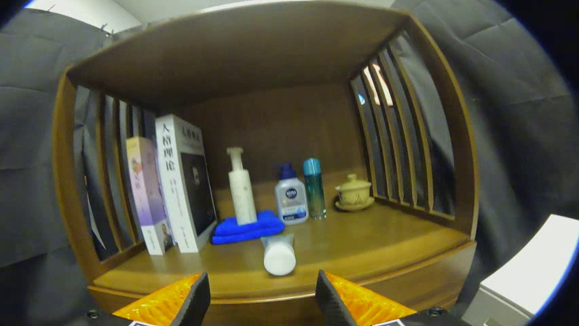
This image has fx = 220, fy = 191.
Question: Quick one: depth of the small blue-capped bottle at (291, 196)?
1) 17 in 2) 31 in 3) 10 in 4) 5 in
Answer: 1

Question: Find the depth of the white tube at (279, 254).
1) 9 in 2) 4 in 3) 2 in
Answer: 1

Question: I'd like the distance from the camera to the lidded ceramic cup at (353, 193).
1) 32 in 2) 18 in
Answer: 2

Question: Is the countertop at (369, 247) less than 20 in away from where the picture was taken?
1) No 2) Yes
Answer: 2

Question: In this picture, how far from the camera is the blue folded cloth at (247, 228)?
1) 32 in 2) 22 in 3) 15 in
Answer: 3

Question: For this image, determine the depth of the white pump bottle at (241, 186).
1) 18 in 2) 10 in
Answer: 1

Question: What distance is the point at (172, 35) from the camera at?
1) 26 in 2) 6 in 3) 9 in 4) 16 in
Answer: 3

